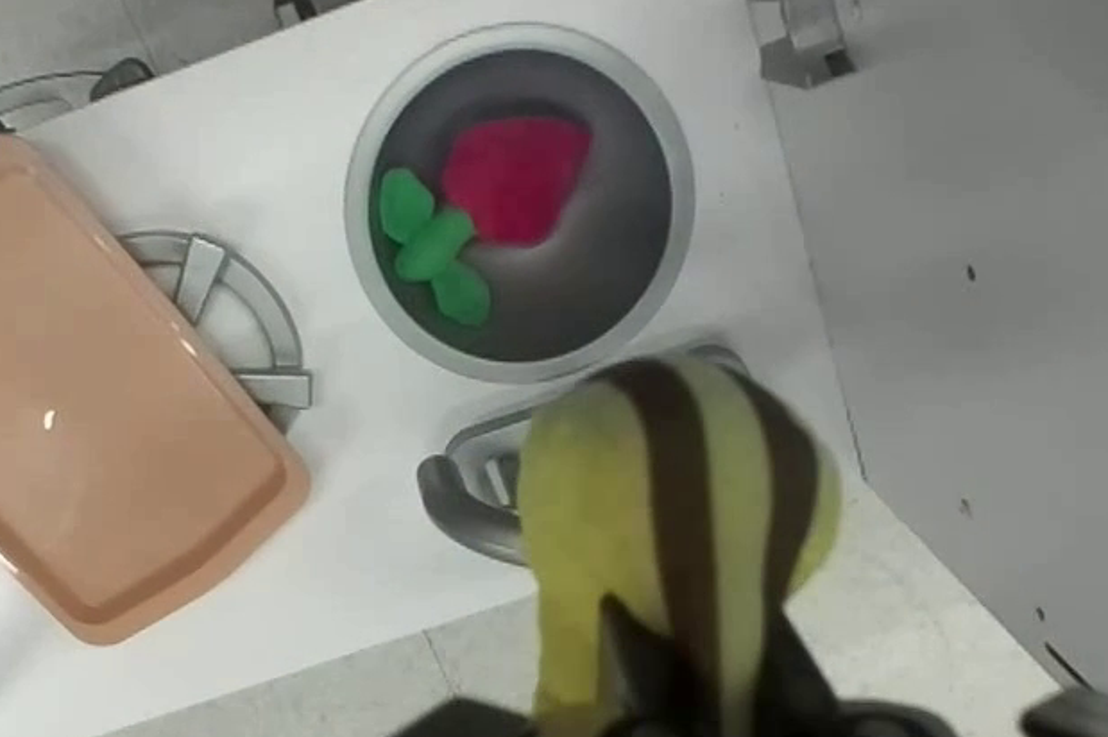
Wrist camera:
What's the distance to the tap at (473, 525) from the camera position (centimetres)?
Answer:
51.8
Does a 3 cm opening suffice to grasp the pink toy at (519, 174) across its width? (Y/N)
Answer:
N
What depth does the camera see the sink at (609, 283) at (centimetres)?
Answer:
64.5
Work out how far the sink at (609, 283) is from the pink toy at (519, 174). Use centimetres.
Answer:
6.8
